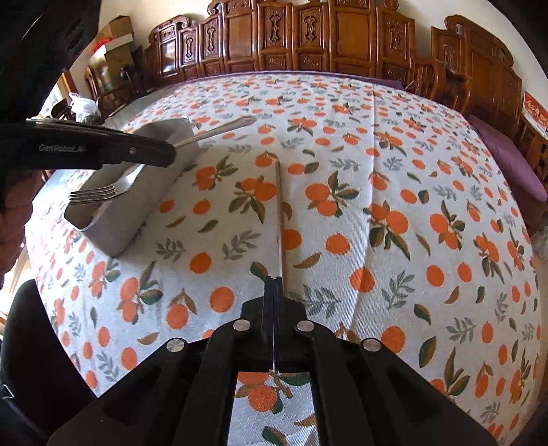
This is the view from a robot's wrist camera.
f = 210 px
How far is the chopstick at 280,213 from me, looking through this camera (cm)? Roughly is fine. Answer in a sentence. The distance between the lens and the chopstick at 280,213 is 20 cm.
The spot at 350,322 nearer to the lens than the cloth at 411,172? Yes
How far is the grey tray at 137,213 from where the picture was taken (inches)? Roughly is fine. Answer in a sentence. The camera sees the grey tray at 137,213 at a depth of 8 in.
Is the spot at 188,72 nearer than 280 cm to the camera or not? Yes
